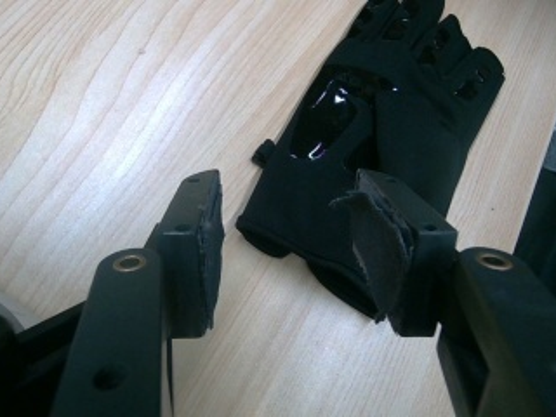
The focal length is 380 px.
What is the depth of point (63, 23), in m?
0.212
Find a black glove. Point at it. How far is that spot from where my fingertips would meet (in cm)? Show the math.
Where the fingertips would meet: at (279, 192), depth ≈ 10.8 cm
Black glove: at (391, 112), depth ≈ 20.4 cm
Ahead = object depth − fingertip depth = 20.4 − 10.8 = 9.6 cm
Right of the fingertips ≈ 6.5 cm
Down from the fingertips ≈ -4.8 cm
Straight-line distance = √(ahead² + right² + down²) = √(9.6² + 6.5² + (-4.8)²) = 12.5 cm
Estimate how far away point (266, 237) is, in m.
0.171
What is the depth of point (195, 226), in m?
0.082
